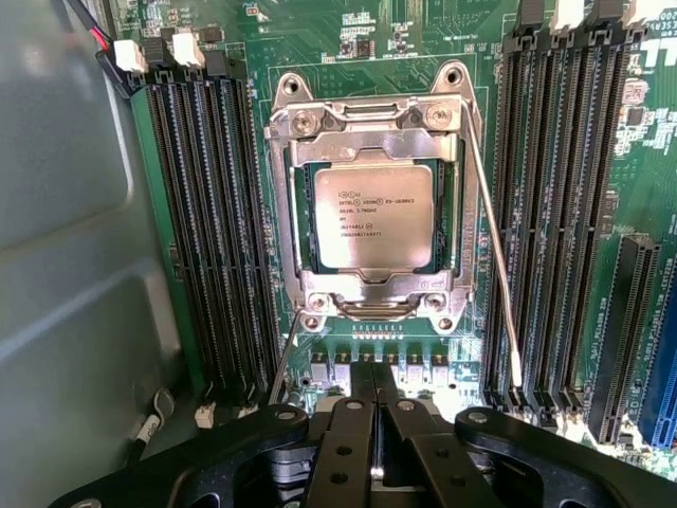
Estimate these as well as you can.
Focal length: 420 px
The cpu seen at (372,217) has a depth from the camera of 15.5 centimeters.
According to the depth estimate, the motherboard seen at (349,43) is 14.3 centimeters from the camera.
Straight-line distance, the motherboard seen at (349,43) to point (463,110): 4.6 centimeters.
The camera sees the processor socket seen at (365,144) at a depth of 14.7 centimeters.
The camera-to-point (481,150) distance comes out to 14.8 centimeters.
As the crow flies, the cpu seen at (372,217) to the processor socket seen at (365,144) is 2.6 centimeters.
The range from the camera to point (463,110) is 14.3 centimeters.
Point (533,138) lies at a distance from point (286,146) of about 8.8 centimeters.
